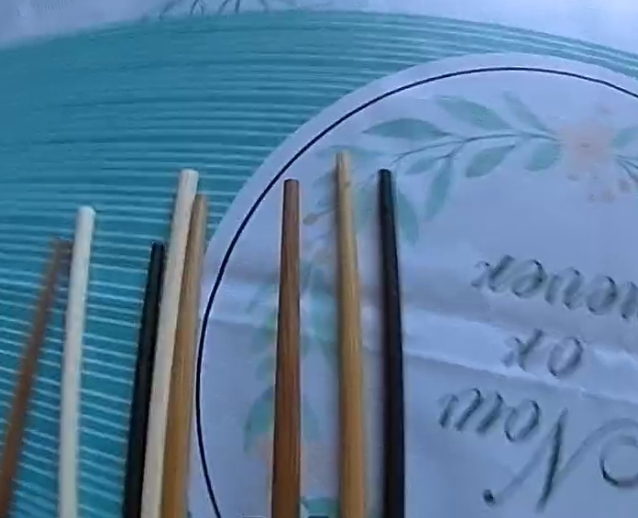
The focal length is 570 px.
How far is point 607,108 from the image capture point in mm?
158

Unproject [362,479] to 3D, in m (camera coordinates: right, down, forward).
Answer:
(0.011, 0.053, 0.129)

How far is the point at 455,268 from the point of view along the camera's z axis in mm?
147

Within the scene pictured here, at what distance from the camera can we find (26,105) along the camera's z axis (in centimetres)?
20.8

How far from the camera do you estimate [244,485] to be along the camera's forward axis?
0.443 ft

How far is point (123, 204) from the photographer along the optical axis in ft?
0.575

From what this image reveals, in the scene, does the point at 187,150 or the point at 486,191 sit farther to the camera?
the point at 187,150

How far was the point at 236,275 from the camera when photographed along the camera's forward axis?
6.21 inches

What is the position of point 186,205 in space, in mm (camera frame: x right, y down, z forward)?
(-39, -17, 166)

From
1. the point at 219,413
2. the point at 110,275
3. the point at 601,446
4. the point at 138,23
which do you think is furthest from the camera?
the point at 138,23

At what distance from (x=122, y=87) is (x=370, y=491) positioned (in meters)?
0.165

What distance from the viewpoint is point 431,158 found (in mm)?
161

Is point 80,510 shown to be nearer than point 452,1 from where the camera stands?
Yes

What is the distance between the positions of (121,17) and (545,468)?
0.745 feet

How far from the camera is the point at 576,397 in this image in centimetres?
12.9

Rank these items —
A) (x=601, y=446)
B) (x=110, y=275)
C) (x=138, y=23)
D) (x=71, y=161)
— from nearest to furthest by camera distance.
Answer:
(x=601, y=446), (x=110, y=275), (x=71, y=161), (x=138, y=23)

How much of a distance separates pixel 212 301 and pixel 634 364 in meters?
0.117

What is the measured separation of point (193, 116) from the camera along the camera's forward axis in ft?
0.602

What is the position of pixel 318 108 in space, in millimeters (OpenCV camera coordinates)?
(0, -48, 175)

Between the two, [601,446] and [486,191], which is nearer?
[601,446]

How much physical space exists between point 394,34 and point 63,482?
0.583ft

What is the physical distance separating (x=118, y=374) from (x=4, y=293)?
60 mm

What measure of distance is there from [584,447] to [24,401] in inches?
6.47
